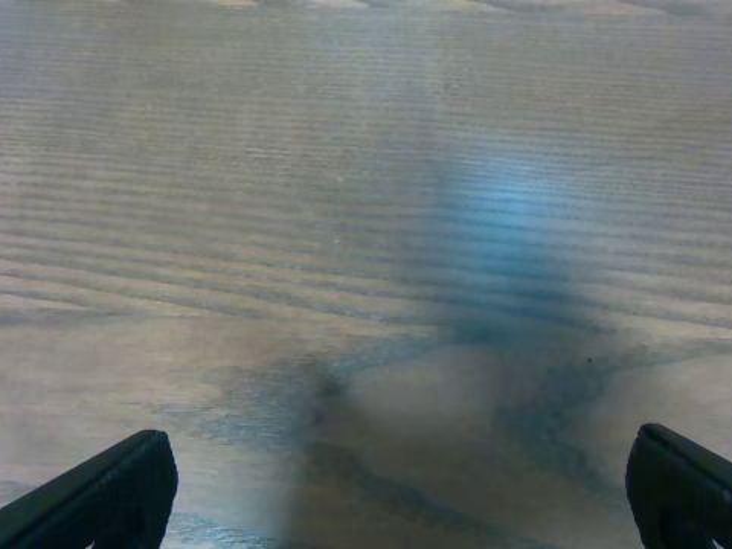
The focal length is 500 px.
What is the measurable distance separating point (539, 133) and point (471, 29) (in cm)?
7.5

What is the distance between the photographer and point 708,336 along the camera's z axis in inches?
7.03

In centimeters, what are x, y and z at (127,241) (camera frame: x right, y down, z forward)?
(-10.0, -1.4, 21.3)

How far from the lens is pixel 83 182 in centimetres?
22.8

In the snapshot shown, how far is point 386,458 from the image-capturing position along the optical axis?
0.169 m

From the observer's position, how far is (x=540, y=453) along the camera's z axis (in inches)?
6.53

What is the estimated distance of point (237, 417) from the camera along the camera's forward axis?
0.586 feet

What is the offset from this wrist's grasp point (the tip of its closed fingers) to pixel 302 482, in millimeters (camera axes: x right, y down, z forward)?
(-25, 36, 73)

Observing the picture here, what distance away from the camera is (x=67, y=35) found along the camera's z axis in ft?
0.889

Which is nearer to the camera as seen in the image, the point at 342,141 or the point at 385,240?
the point at 385,240

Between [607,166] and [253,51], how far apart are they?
0.602 feet

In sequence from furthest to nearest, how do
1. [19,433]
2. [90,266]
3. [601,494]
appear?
[90,266] → [19,433] → [601,494]

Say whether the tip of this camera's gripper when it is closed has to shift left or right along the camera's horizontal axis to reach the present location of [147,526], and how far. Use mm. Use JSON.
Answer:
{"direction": "left", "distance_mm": 43}

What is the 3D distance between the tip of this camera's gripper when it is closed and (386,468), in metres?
0.079

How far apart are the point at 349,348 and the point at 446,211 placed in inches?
2.81

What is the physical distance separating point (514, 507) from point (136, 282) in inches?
6.51

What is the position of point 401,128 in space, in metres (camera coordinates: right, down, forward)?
(0.017, -0.068, 0.230)

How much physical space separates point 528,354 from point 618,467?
0.047 m

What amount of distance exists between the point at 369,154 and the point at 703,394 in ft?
0.536

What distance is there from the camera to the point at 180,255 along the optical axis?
0.683ft

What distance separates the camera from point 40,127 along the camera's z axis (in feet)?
0.800

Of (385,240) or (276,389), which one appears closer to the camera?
(276,389)

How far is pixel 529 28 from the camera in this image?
25.4 cm

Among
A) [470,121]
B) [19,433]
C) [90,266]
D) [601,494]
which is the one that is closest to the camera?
[601,494]

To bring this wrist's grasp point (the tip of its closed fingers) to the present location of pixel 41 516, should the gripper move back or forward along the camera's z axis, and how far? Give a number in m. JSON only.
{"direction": "back", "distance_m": 0.030}

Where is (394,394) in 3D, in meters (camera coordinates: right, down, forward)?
(0.010, 0.043, 0.178)

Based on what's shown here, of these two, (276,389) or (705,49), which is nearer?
(276,389)
